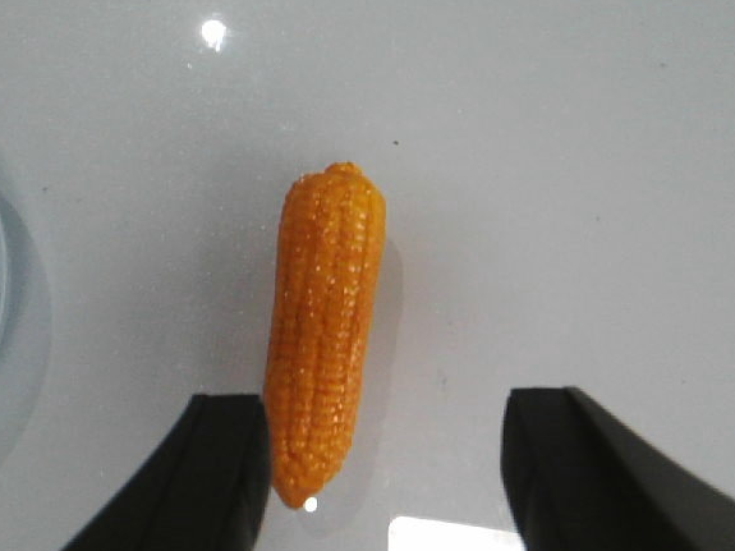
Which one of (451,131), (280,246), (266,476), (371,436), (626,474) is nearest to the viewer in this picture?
(626,474)

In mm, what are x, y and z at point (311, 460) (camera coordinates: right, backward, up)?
(-22, -243, -71)

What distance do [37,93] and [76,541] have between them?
27.5 centimetres

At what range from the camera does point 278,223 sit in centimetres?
29.1

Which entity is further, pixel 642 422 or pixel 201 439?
pixel 642 422

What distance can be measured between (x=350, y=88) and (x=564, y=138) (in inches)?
4.12

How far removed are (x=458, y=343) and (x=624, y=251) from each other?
8.9 centimetres

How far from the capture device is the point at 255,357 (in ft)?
0.92

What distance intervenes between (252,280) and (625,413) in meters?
0.18

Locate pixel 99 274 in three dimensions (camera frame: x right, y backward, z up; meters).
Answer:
(-0.120, -0.285, 0.001)

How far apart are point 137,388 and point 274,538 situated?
8.8 cm

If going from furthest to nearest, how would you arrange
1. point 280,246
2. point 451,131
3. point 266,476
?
point 451,131 > point 280,246 > point 266,476

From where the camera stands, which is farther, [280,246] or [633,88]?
[633,88]

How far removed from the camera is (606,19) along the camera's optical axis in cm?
31.0

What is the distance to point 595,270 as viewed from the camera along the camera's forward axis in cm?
29.2

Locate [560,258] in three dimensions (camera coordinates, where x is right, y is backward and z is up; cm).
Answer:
(9.0, -29.2, 0.8)

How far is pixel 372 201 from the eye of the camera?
0.25 meters

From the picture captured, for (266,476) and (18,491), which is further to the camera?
(18,491)

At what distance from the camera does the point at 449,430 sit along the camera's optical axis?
0.28 meters

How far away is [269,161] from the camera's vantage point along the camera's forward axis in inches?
11.59

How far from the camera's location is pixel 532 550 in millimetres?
97

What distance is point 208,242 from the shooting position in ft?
0.95

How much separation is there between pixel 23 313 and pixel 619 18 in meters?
0.31
